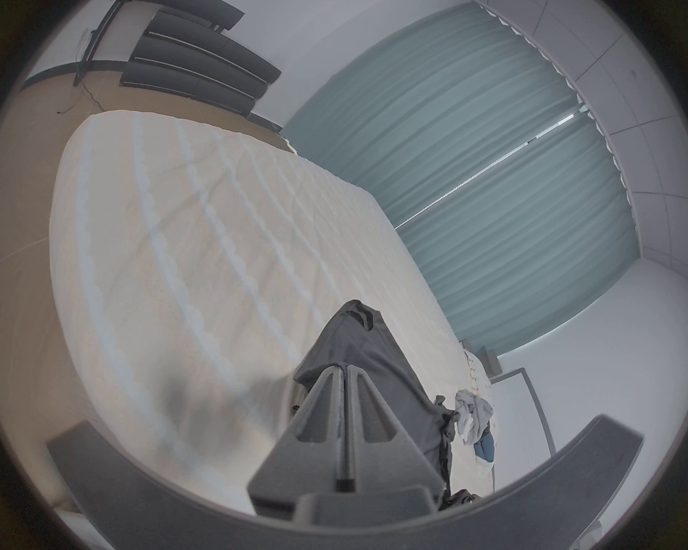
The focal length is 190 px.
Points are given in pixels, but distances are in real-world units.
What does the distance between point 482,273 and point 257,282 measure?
1.762 m

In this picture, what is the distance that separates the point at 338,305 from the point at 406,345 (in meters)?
0.267

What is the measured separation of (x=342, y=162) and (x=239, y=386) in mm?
1861

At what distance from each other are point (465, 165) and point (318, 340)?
1706 millimetres

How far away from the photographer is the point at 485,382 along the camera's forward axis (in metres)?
1.009

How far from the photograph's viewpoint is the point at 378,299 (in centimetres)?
46.1

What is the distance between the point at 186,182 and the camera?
0.596 feet

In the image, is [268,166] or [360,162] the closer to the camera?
[268,166]

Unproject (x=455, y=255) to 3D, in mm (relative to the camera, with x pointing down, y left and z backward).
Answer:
(-162, -972, -1442)

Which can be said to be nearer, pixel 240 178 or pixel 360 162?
pixel 240 178

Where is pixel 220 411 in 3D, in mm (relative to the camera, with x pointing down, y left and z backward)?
(119, 105, -119)

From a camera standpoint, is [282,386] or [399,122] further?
[399,122]

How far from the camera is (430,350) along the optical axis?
0.607 m

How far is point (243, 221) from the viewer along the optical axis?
0.239 metres

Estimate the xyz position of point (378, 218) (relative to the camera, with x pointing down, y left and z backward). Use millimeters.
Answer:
(-324, -210, -1036)

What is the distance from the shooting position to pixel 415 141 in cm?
129.6

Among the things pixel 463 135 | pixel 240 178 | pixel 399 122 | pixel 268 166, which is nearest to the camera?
pixel 240 178

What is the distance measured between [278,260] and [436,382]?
595mm

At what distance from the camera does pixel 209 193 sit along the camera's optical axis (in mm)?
209

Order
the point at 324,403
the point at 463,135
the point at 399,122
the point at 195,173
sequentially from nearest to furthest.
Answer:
the point at 324,403
the point at 195,173
the point at 463,135
the point at 399,122

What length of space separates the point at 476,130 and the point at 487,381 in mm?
2043

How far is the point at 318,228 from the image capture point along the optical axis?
1.308ft

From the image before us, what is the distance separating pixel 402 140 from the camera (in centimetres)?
133.1
